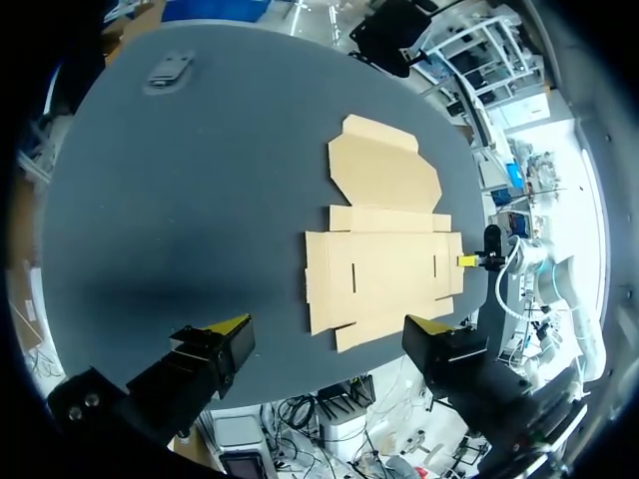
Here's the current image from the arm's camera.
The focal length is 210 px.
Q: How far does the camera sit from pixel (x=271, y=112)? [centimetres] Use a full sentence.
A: The depth of pixel (x=271, y=112) is 26.6 centimetres.
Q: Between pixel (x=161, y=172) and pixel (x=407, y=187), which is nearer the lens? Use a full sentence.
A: Out of pixel (x=407, y=187) and pixel (x=161, y=172), closest to the camera is pixel (x=161, y=172).
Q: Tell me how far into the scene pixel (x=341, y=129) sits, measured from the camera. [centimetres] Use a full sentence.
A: The depth of pixel (x=341, y=129) is 32.9 centimetres.
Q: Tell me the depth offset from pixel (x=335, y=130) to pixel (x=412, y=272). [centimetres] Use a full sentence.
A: Along the optical axis, pixel (x=412, y=272) lies beyond pixel (x=335, y=130) by 6.4 centimetres.
